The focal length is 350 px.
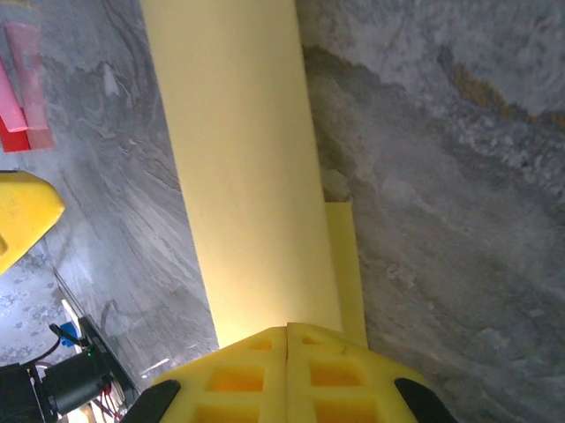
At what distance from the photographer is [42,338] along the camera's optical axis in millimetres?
683

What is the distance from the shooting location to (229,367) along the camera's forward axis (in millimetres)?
71

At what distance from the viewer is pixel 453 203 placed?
0.231ft

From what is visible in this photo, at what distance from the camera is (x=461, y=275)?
73 mm

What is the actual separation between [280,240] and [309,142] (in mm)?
29

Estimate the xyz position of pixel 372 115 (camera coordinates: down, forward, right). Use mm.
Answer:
(-22, 79, 20)

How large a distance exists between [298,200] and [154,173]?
11.4cm

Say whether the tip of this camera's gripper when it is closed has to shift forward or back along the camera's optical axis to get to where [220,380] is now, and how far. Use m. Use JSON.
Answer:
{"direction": "back", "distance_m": 0.023}

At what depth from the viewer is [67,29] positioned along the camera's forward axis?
8.99 inches

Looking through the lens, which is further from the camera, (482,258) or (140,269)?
(140,269)

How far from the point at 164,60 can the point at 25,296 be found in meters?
0.715

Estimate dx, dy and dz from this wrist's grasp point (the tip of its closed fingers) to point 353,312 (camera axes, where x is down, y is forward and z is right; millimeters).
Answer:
(-7, 3, 19)

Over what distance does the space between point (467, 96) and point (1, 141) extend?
583 millimetres

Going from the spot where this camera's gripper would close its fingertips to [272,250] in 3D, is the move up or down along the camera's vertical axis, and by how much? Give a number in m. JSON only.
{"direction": "up", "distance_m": 0.024}

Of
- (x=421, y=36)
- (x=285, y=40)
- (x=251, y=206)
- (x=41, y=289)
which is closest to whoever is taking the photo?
(x=421, y=36)

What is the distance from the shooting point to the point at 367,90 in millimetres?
78

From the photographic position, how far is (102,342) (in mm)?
457

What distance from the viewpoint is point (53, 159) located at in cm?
38.5

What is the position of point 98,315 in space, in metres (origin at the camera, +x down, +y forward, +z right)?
(0.130, 0.428, -0.232)

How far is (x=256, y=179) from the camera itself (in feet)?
0.334

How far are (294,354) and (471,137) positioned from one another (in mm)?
56

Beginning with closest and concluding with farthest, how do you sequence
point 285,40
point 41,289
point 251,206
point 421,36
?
point 421,36
point 285,40
point 251,206
point 41,289

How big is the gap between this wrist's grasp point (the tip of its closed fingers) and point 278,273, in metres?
0.020

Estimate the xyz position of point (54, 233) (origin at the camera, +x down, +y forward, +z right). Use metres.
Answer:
(0.035, 0.539, -0.362)

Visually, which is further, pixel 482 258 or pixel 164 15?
pixel 164 15

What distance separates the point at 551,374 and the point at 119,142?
0.221 metres
